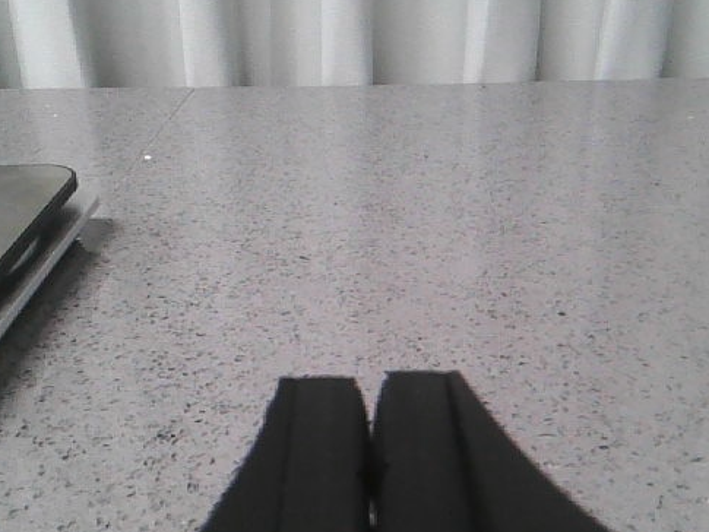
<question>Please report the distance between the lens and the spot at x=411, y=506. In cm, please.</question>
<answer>Its depth is about 8.1cm.</answer>
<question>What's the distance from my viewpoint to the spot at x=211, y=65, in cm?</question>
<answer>68.9cm from the camera.</answer>
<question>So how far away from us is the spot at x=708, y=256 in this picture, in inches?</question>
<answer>The depth is 14.4in.</answer>
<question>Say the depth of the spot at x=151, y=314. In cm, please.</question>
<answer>The spot at x=151, y=314 sits about 32.1cm away.</answer>
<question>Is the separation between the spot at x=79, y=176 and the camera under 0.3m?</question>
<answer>no</answer>
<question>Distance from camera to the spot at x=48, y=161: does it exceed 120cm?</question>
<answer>no</answer>
